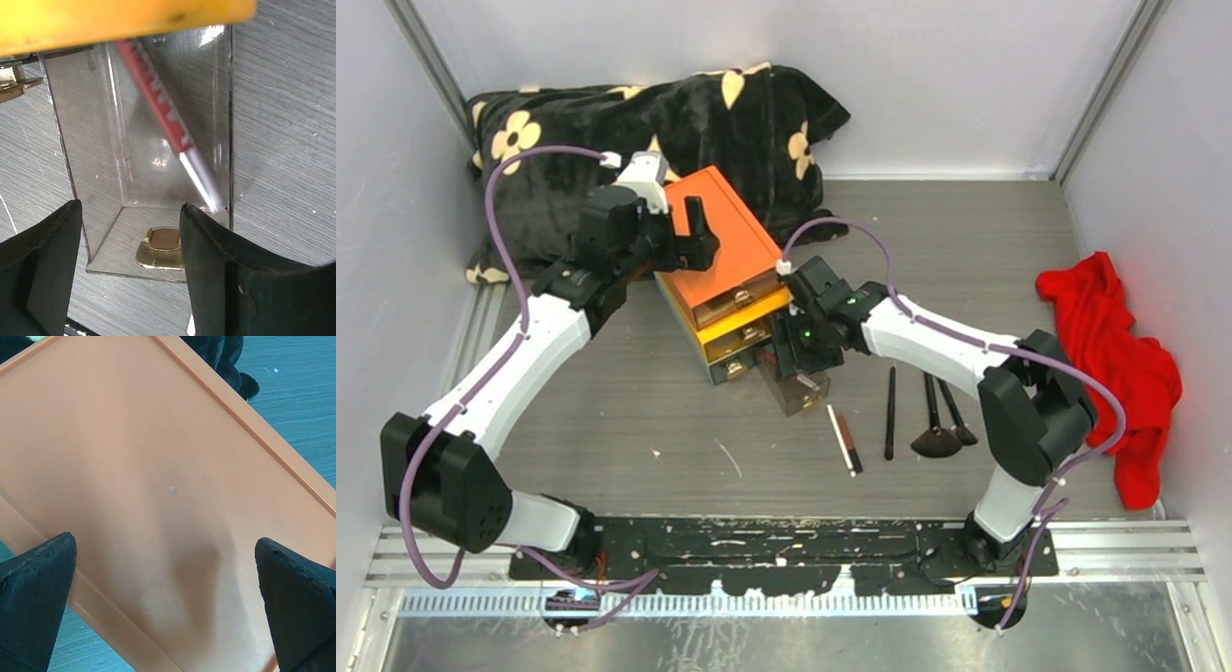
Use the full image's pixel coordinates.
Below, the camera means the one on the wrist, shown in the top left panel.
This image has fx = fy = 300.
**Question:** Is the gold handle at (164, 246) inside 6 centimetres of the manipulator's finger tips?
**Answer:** yes

